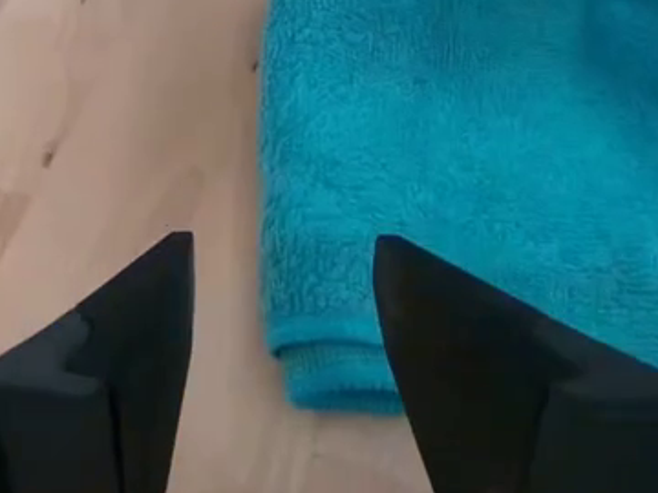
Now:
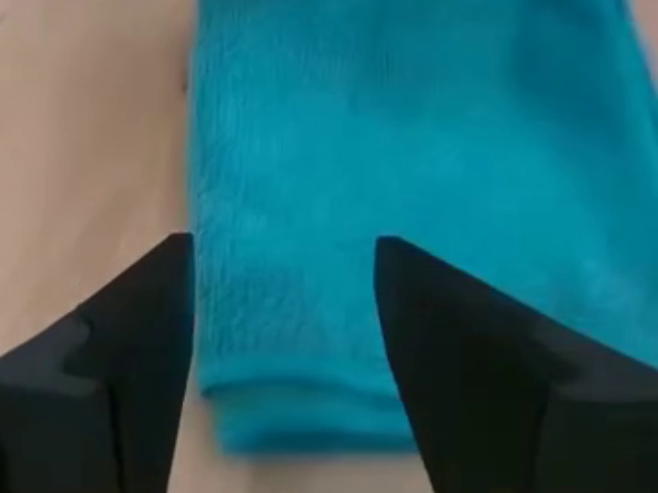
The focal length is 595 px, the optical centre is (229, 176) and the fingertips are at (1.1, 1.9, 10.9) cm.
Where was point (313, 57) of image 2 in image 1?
[381, 38]
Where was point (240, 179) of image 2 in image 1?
[311, 156]
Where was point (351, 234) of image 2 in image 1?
[416, 209]
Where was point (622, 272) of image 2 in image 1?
out of view
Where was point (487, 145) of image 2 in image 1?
[552, 129]
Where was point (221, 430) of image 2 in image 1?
[289, 386]
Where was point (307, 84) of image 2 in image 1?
[376, 65]
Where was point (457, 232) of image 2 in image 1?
[520, 214]
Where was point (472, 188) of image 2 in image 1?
[536, 172]
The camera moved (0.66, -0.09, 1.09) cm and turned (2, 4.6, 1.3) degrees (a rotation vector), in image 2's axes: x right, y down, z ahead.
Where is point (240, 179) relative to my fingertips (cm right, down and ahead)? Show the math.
In image 1: (311, 156)
Lens distortion: small
Without the rotation = (311, 156) rotated by (-2, -4.6, -1.3) degrees = (262, 176)
Parallax in x = 262 - 240 = 22 px
Pixels from centre = 262 - 229 = 33 px
Depth = (focal length * move right - pixels from centre * move ahead) / parallax = (595 * 0.66 - 33 * 1.09) / 22 = (392.7 - 35.97) / 22 = 356.73 / 22 = 16.2 cm
Right of the camera = (x - centre x) * depth / focal length = (240 - 229) * 16.2 / 595 = 0.3 cm
Down from the camera = (y - centre y) * depth / focal length = (179 - 176) * 16.2 / 595 = 0.1 cm
Offset = (right, down, depth) - fingertips = (0.3, 0.1, 16.2) - (1.1, 1.9, 10.9) = (-0.8, -1.8, 5.3) cm
Is that point where the fingertips would close? no
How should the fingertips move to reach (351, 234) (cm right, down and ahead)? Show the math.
In image 1: (416, 209)
Lens distortion: small
Without the rotation = (416, 209) rotated by (-2, -4.6, -1.3) degrees = (366, 225)
Parallax in x = 366 - 351 = 15 px
Pixels from centre = 366 - 229 = 137 px
Depth = (focal length * move right - pixels from centre * move ahead) / parallax = (595 * 0.66 - 137 * 1.09) / 15 = (392.7 - 149.33) / 15 = 243.37 / 15 = 16.2 cm
Right of the camera = (x - centre x) * depth / focal length = (351 - 229) * 16.2 / 595 = 3.3 cm
Down from the camera = (y - centre y) * depth / focal length = (234 - 176) * 16.2 / 595 = 1.6 cm
Offset = (right, down, depth) - fingertips = (3.3, 1.6, 16.2) - (1.1, 1.9, 10.9) = (2.2, -0.3, 5.3) cm
Is that point where the fingertips would close? no
